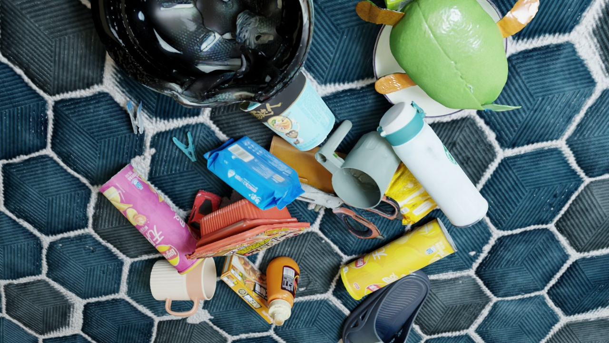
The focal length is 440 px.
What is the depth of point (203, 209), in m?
0.798
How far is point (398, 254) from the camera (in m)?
0.790
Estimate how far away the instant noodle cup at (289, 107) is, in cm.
66.8
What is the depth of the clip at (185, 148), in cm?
75.3
